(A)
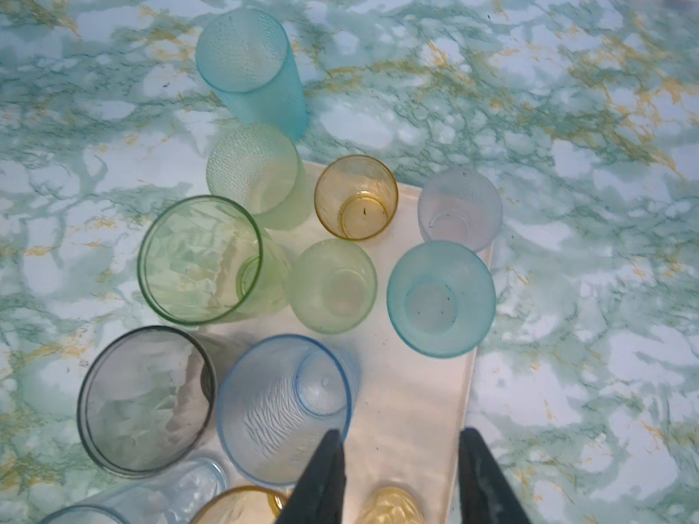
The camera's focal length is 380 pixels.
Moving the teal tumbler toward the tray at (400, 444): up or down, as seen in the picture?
Down.
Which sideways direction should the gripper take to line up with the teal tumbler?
Left.
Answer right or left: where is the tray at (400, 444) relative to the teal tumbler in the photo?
Right.
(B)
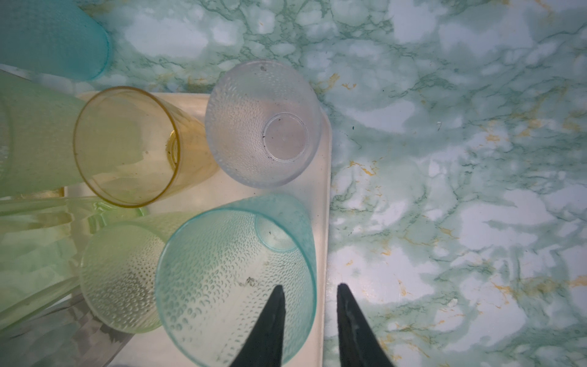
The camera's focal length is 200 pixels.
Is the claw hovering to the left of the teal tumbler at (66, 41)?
No.
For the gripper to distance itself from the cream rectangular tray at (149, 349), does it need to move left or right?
Right.
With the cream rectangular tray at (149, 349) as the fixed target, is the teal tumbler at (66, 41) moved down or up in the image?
Down.
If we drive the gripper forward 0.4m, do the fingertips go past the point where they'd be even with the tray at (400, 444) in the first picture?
Yes.
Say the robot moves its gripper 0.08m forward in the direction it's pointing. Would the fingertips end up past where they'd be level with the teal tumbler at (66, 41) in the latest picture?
No.
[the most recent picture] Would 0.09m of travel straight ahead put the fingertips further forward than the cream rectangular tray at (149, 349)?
Yes.
